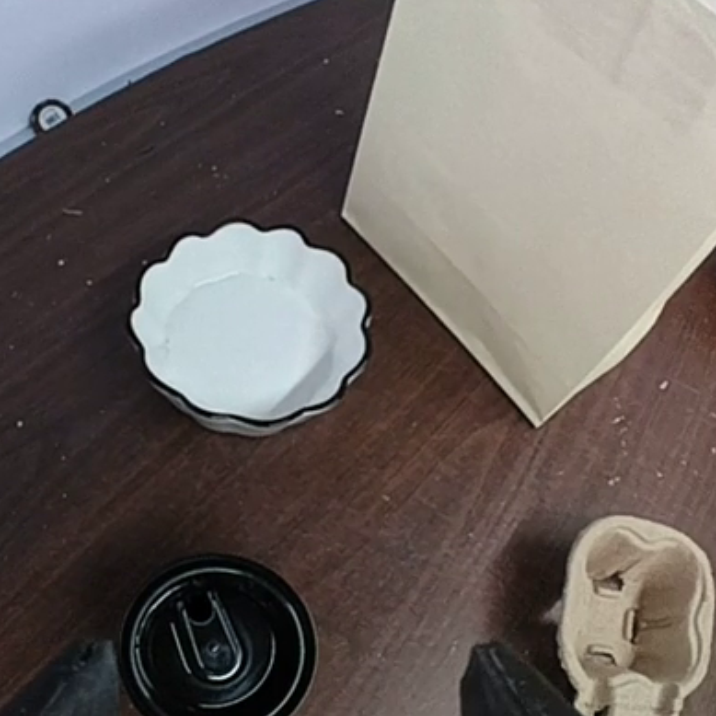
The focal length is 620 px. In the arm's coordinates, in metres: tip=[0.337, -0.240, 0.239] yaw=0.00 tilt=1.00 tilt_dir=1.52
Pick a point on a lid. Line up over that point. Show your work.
Lid: at (218, 654)
Spot straight below the gripper: (256, 699)
Error right in the picture ≈ -0.018 m
Error up in the picture ≈ 0.020 m
Picture right, in the arm's axes = (cos(yaw), sin(yaw)) = (cos(0.00), sin(0.00)) = (1.000, 0.000)
Picture up, in the arm's axes = (-sin(yaw), cos(yaw)) = (0.000, 1.000)
Move = error right · picture right + error up · picture up = -0.018 · (1.000, 0.000) + 0.020 · (0.000, 1.000) = (-0.018, 0.020) m
Target = tip + move = (0.337, -0.240) + (-0.018, 0.020) = (0.319, -0.220) m
Length of the move = √((-0.018)² + 0.020²) = 0.027 m
Lined up before the move (within 0.02 m)? 0.027 ≥ 0.02, so no
